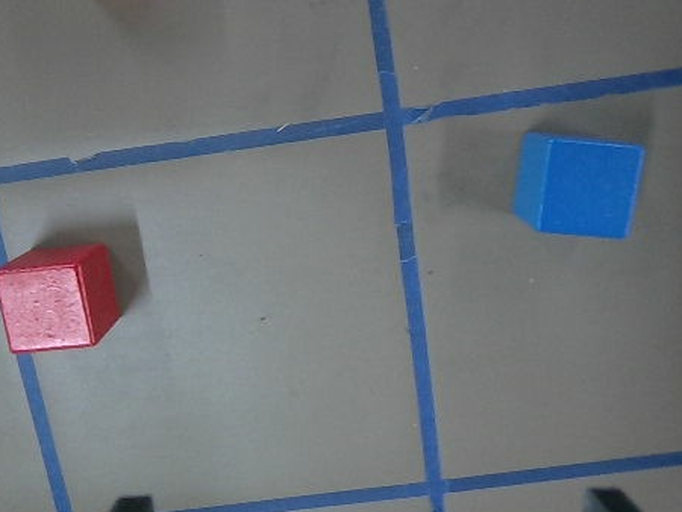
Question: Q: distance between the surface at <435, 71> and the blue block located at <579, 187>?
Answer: 10.3 centimeters

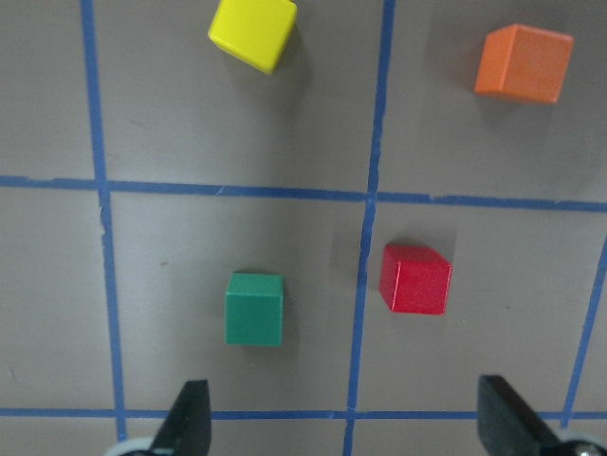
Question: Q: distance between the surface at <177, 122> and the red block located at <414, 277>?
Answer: 26.5 centimeters

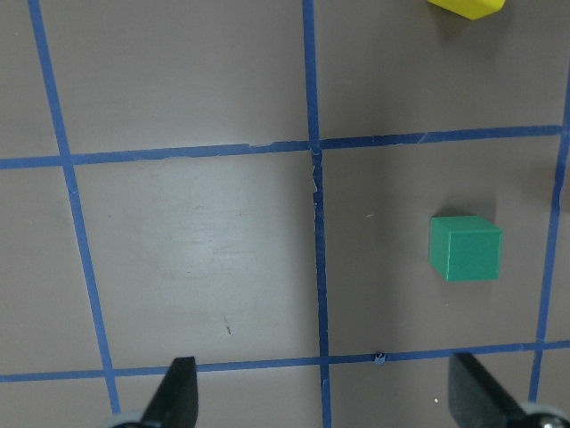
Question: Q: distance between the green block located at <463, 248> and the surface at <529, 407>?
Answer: 25.2 centimeters

